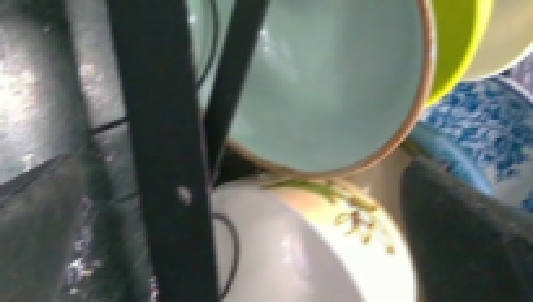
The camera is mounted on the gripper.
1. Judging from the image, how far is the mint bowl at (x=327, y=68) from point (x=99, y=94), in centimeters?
Somewhere around 9.9 cm.
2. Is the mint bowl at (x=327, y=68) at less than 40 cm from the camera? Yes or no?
Yes.
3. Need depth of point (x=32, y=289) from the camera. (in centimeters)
I'd estimate 11.5 cm.
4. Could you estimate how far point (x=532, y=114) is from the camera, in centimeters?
35.9 cm from the camera.
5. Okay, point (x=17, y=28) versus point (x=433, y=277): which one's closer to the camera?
Point (x=433, y=277), I think.
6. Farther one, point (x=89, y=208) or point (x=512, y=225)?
Point (x=89, y=208) is more distant.
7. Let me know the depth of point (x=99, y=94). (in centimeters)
That's 23.0 cm.
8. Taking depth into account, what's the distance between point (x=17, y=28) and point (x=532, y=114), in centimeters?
Just about 31.7 cm.
